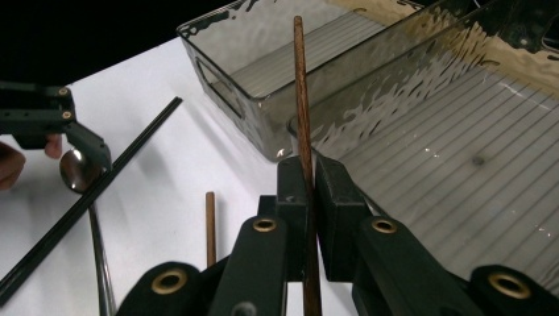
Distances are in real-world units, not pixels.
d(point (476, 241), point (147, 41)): 50 centimeters.
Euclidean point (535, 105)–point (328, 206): 29 centimeters.
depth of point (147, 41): 45 centimeters.
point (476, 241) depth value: 19 centimeters.
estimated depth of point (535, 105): 25 centimeters.
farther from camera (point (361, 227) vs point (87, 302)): Point (87, 302).
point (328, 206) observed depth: 8 centimeters.
